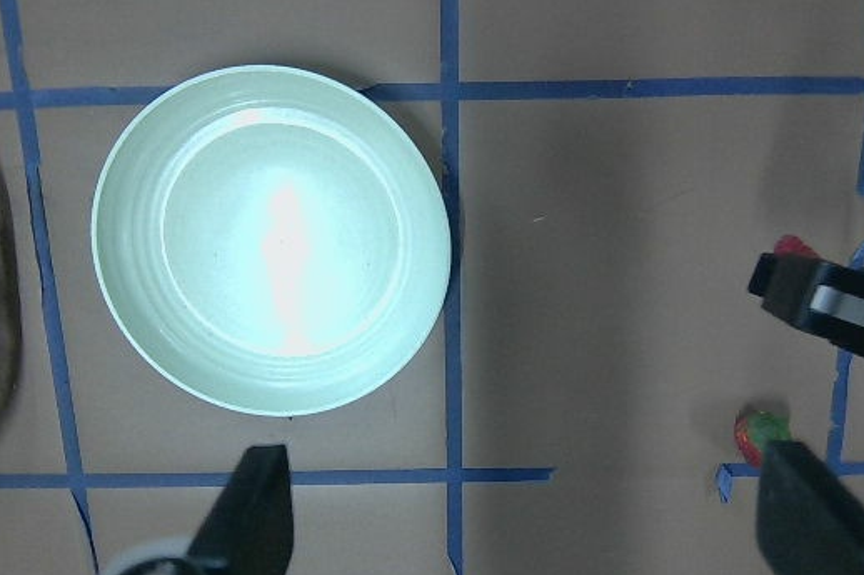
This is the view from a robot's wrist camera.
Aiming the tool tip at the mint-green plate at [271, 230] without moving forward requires 0.131 m left and 0.003 m up.
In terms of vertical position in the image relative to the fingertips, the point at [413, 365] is further up.
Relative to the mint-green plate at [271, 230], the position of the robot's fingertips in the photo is lower.
